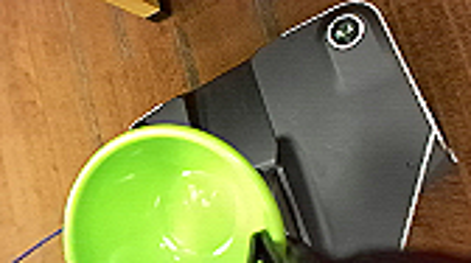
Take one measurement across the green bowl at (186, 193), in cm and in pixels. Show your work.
Actual size ~ 11.5 cm
Endpoints: (71, 193), (270, 193)
Size in pixels = 270 - 71 = 199 px
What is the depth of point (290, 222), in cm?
44.4
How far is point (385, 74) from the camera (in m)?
0.409
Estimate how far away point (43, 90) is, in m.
1.380
